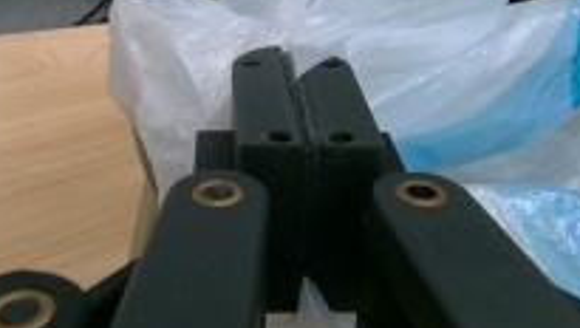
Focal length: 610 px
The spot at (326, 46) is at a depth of 0.137 m.
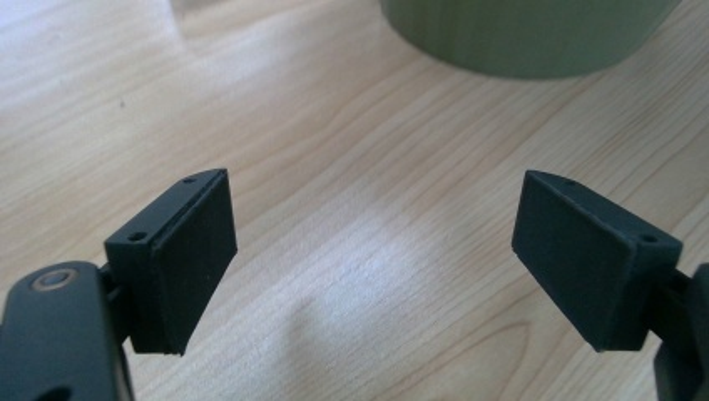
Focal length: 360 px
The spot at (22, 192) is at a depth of 0.170 m.
